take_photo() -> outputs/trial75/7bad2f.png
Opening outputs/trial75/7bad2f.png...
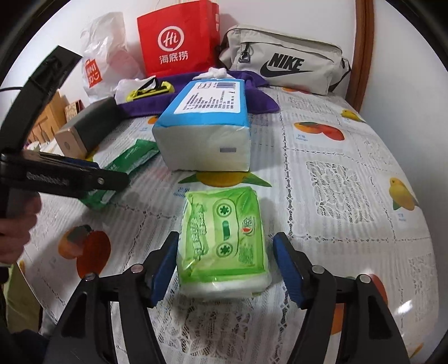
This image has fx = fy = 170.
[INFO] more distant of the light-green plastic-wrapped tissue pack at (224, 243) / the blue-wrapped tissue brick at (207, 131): the blue-wrapped tissue brick
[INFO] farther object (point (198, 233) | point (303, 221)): point (303, 221)
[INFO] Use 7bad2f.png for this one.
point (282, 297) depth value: 96 millimetres
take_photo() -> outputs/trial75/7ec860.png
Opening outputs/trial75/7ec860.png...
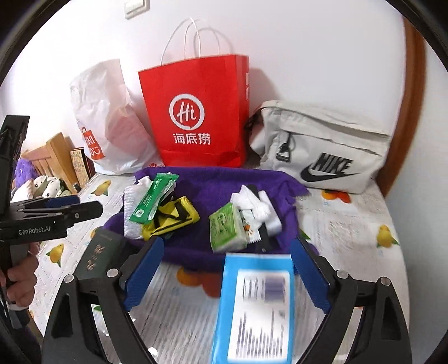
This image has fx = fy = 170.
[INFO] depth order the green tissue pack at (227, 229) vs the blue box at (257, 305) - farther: the green tissue pack
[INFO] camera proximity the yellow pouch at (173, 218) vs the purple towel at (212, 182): the yellow pouch
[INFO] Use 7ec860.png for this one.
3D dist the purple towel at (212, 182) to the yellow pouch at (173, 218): 137 millimetres
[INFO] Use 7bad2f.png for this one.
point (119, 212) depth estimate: 144 millimetres
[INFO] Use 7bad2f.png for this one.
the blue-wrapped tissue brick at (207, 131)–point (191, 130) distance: 14 millimetres
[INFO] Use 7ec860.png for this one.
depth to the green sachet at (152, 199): 299 millimetres
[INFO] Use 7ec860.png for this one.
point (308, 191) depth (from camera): 347 millimetres
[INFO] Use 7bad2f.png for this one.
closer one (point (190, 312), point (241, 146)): point (190, 312)
